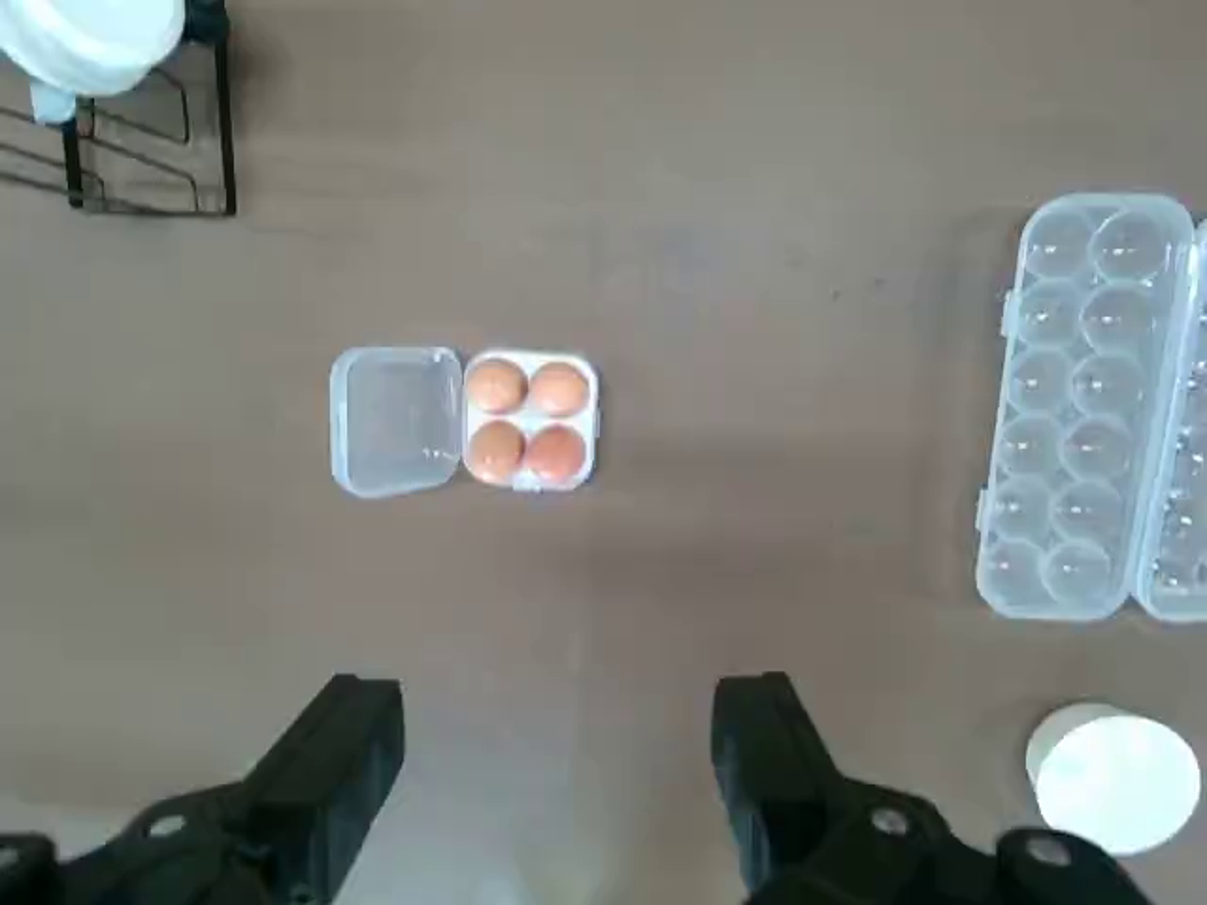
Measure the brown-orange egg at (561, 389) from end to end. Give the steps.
Physical span ≈ 4.3 cm
Opposite edges: (530, 389), (587, 389)
Span in pixels = 587 - 530 = 57 px
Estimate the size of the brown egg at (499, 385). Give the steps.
Physical span ≈ 4.2 cm
Opposite edges: (466, 385), (525, 385)
Span in pixels = 525 - 466 = 59 px
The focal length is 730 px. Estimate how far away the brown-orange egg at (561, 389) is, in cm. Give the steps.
Depth = focal length × physical span / span in pixels = 730 × 4.3 / 57 = 55.1 cm
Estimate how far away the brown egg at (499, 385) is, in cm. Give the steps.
Depth = focal length × physical span / span in pixels = 730 × 4.2 / 59 = 52.0 cm
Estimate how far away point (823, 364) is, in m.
0.560
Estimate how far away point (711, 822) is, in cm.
64.1
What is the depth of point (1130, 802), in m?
0.562
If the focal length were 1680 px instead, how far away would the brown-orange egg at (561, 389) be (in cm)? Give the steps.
Depth = focal length × physical span / span in pixels = 1680 × 4.3 / 57 = 126.7 cm
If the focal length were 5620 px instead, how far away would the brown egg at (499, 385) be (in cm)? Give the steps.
Depth = focal length × physical span / span in pixels = 5620 × 4.2 / 59 = 400.1 cm
